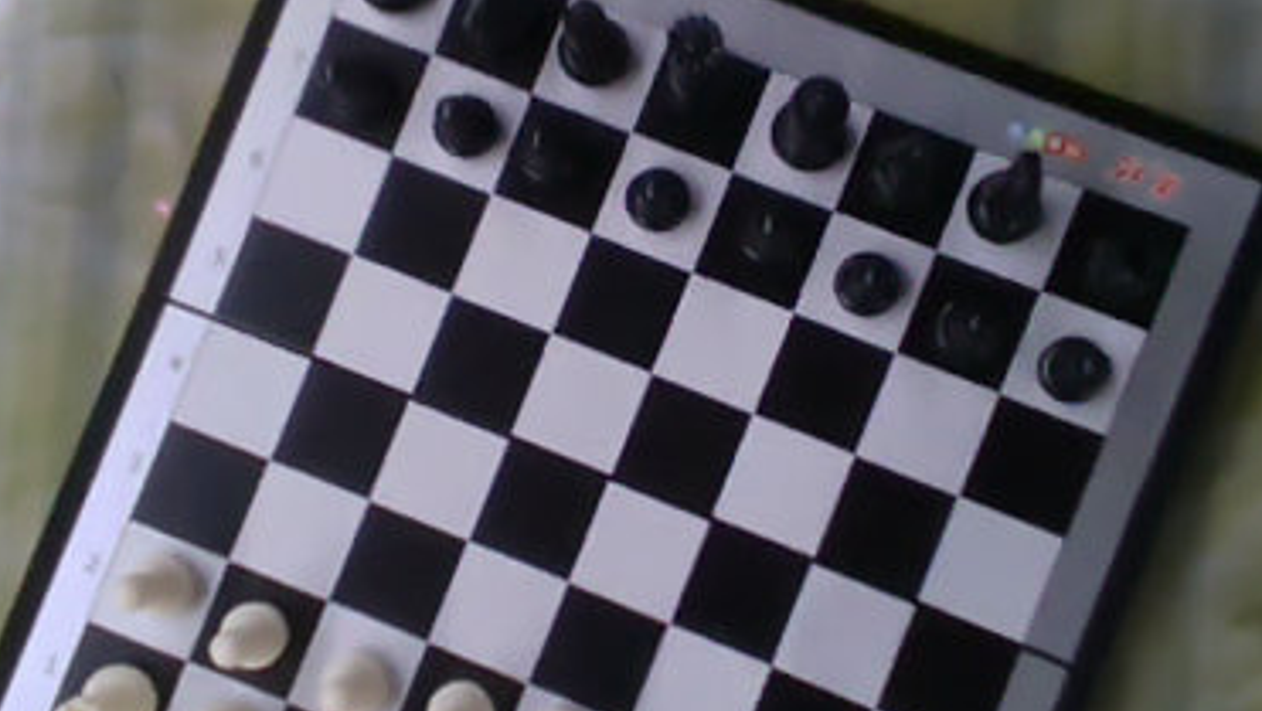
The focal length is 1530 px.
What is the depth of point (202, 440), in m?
0.316
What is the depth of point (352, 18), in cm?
31.7
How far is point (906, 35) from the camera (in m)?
0.314
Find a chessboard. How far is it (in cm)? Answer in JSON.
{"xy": [688, 314], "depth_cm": 31.2}
